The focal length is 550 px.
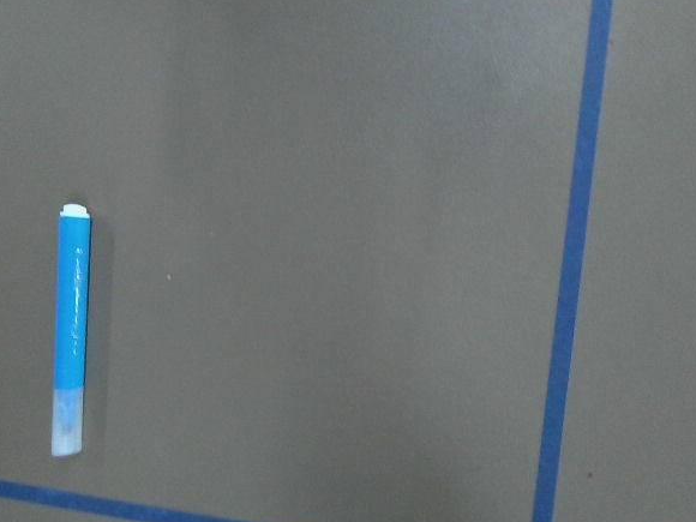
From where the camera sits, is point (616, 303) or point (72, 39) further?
point (72, 39)

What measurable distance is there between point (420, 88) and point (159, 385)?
217 mm

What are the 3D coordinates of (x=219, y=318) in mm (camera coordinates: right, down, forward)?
(-71, 32, 304)

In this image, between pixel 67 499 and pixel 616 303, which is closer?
pixel 616 303

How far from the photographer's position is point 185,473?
30.7 centimetres

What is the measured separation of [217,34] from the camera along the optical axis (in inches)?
11.90

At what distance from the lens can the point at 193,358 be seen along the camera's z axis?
1.003 feet

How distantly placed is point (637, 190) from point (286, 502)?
248 millimetres

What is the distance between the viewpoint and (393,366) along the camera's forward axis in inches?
11.66

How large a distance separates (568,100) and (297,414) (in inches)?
8.60

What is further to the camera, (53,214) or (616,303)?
(53,214)

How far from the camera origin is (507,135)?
0.949 feet

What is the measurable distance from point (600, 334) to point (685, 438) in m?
0.067

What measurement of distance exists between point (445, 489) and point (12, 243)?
27.9 centimetres

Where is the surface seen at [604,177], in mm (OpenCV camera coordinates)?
(131, -43, 285)

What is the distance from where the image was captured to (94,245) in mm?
310

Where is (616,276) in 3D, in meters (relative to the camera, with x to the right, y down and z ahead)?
(0.137, 0.008, 0.286)

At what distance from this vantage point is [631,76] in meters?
0.283

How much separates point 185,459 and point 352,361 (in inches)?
4.29

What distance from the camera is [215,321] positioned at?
11.99 inches

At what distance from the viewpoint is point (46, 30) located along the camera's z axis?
31.1 cm
